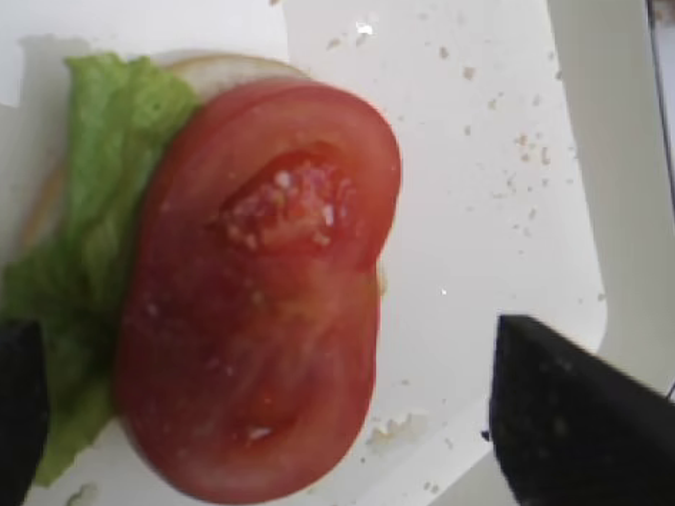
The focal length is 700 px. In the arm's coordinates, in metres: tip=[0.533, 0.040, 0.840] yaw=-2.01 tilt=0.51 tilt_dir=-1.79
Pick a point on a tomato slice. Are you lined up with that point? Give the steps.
Tomato slice: pixel (246, 359)
Spot straight below the gripper: (218, 321)
Offset right in the image ≈ 0.006 m
Offset up in the image ≈ -0.010 m
Image right, in the arm's axes = (cos(yaw), sin(yaw)) = (cos(-2.01), sin(-2.01)) = (-0.425, -0.905)
Image up, in the arm's axes = (-sin(yaw), cos(yaw)) = (0.905, -0.425)
Move = offset right · image right + offset up · image up = 0.006 · (-0.425, -0.905) + (-0.010) · (0.905, -0.425) = (-0.012, -0.001) m
New position = tip + move = (0.533, 0.040) + (-0.012, -0.001) = (0.521, 0.039) m
Length of the move = √((-0.012)² + (-0.001)²) = 0.012 m
Lined up (within 0.02 m)? 0.012 < 0.02, so yes
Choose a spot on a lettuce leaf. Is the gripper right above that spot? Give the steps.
Lettuce leaf: pixel (129, 106)
Spot straight below the gripper: (218, 321)
Offset right in the image ≈ -0.015 m
Offset up in the image ≈ 0.043 m
Image right, in the arm's axes = (cos(yaw), sin(yaw)) = (cos(-2.01), sin(-2.01)) = (-0.425, -0.905)
Image up, in the arm's axes = (-sin(yaw), cos(yaw)) = (0.905, -0.425)
Move = offset right · image right + offset up · image up = -0.015 · (-0.425, -0.905) + 0.043 · (0.905, -0.425) = (0.045, -0.005) m
New position = tip + move = (0.533, 0.040) + (0.045, -0.005) = (0.578, 0.035) m
Length of the move = √(0.045² + (-0.005)²) = 0.045 m
Lined up (within 0.02 m)? 0.045 ≥ 0.02, so no
